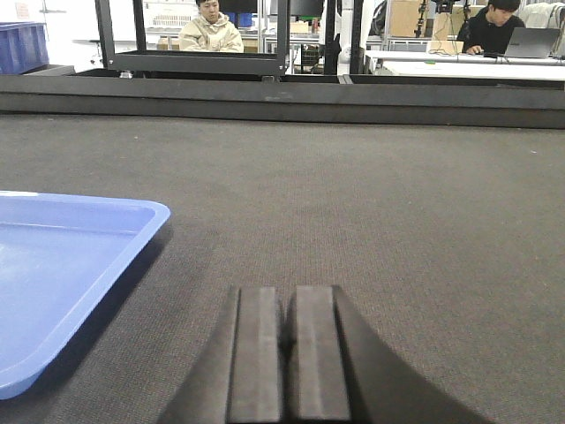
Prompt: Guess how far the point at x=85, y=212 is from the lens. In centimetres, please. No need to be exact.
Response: Roughly 47 centimetres

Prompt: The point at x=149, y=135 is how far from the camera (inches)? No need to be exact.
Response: Roughly 32 inches

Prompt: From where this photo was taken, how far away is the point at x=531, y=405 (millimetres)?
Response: Roughly 272 millimetres

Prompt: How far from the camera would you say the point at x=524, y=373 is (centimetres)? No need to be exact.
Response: Roughly 30 centimetres

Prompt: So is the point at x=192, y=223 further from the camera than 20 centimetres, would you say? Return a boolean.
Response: True

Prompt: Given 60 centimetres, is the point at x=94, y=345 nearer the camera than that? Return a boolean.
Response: True

